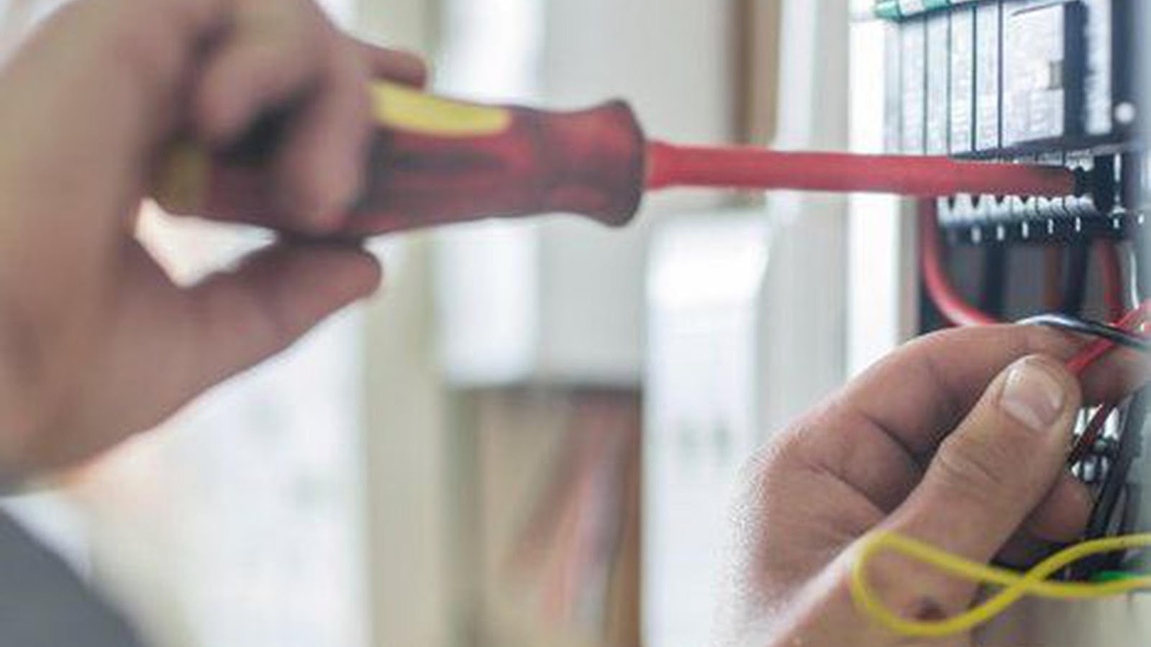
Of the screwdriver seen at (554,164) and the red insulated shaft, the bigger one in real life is the screwdriver.
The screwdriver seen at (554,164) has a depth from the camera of 55 centimeters.
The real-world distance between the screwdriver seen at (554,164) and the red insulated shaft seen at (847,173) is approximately 8 centimeters.
